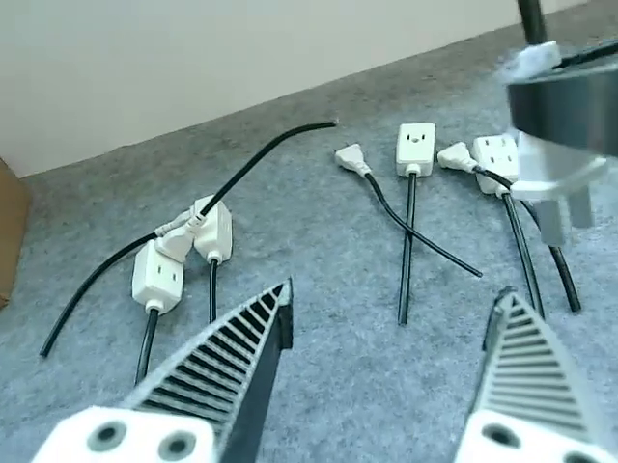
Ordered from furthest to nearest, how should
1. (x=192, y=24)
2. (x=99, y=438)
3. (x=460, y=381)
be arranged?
(x=192, y=24) → (x=460, y=381) → (x=99, y=438)

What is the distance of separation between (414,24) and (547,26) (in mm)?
150

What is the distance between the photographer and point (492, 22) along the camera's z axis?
49.2cm

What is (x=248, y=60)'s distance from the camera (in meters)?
0.443

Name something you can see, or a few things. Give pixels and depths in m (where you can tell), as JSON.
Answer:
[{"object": "small plug", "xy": [173, 236], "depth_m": 0.305}, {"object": "held plug", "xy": [550, 189]}, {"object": "wide outlet", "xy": [497, 152], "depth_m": 0.324}]

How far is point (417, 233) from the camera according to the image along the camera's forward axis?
0.298 metres

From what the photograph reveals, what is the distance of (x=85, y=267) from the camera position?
34.7 cm

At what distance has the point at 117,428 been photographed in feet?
0.248

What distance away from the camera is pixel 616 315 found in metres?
0.243

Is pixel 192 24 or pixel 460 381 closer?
pixel 460 381

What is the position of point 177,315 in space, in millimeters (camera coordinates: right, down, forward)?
(-89, 57, 297)

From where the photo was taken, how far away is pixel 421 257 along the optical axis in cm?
29.5

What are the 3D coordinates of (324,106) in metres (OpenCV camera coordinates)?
(0.017, -0.129, 0.449)

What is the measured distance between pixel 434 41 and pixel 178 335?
16.20 inches

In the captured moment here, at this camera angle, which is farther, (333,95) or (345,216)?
(333,95)

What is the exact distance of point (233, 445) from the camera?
0.271 ft

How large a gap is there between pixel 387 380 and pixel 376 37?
367 millimetres

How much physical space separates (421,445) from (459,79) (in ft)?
1.158
